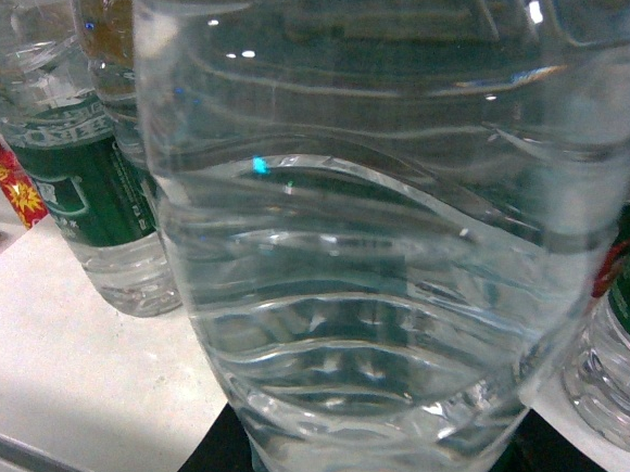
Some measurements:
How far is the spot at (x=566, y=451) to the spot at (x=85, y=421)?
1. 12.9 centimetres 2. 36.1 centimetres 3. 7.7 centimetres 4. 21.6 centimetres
4. 21.6 centimetres
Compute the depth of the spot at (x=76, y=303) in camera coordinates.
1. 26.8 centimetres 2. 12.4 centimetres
1. 26.8 centimetres
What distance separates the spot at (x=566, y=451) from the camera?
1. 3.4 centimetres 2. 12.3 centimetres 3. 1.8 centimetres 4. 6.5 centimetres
4. 6.5 centimetres
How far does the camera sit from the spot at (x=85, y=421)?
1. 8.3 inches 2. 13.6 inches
1. 8.3 inches
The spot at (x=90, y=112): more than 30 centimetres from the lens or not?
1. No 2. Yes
1. No
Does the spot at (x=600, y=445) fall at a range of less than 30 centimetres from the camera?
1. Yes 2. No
1. Yes
